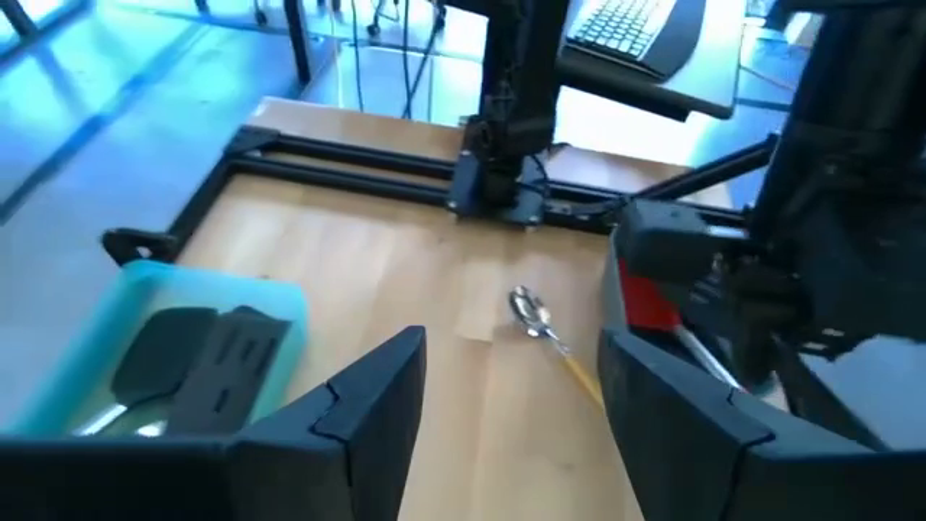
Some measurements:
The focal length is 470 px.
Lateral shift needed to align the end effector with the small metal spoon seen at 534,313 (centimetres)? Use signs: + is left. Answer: -6.6
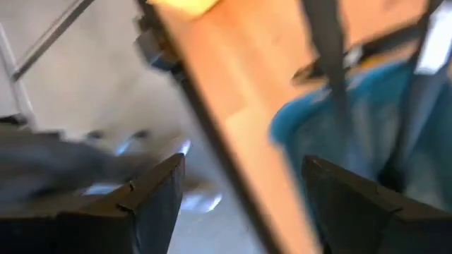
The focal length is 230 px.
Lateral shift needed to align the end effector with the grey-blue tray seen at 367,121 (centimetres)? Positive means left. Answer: -14.5
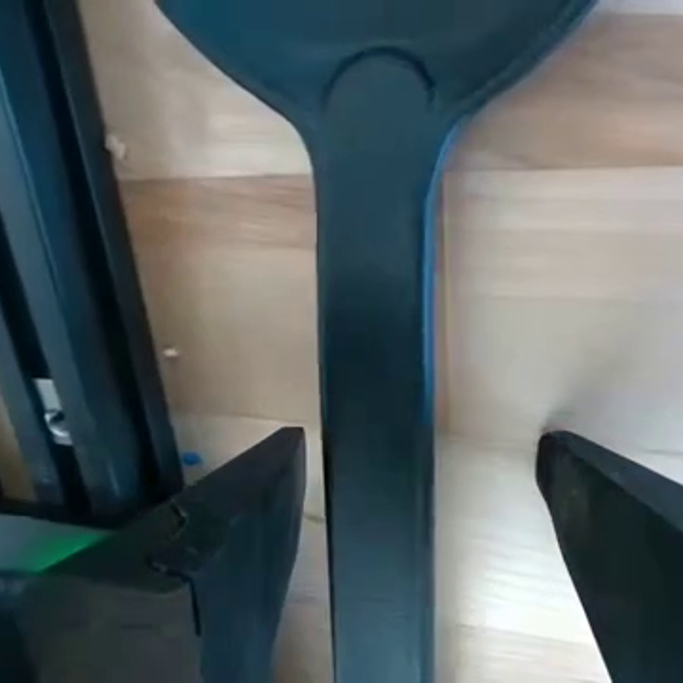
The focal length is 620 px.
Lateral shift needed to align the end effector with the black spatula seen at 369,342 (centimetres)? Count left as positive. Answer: +1.0
